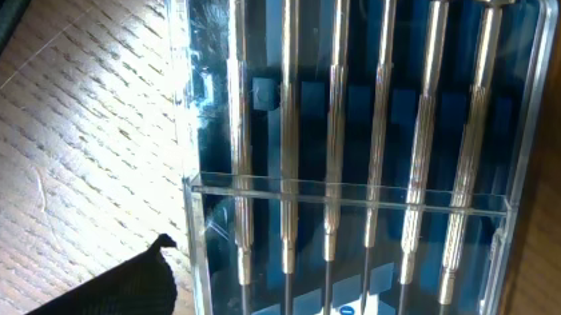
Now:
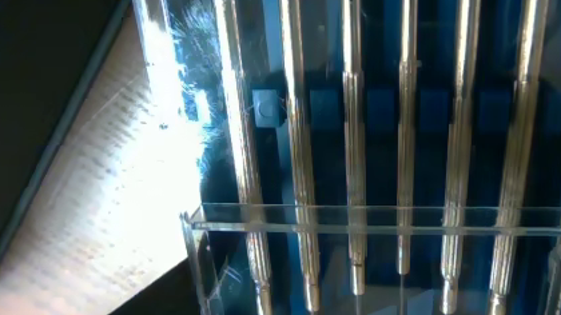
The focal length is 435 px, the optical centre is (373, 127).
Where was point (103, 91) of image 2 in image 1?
[39, 28]
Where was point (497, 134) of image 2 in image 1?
moved
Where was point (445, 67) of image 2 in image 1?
moved
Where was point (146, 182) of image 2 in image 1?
[95, 165]
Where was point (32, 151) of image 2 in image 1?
out of view
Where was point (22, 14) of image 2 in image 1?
out of view
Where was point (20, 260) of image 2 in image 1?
out of view
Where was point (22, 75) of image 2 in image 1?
out of view
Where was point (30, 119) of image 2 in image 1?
out of view
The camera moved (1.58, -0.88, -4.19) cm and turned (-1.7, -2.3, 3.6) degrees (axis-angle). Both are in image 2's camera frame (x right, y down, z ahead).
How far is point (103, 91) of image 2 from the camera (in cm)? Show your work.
In image 1: (39, 28)
Lens distortion: small
Without the rotation = (39, 28) rotated by (1.7, 2.3, -3.6) degrees = (58, 38)
Parallax in y = 38 - 91 = -53 px
Pixels from centre = 38 - 127 = -89 px
Depth = (focal length × move down - pixels from centre × move ahead) / parallax = (435 × (-0.88) - (-89) × (-4.19)) / (-53) = (-382.8 - 372.91) / (-53) = -755.71 / (-53) = 14.3 cm
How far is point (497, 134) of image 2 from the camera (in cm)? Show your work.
In image 1: it moved, so can't triangulate
Estimated depth ≈ 7.4 cm
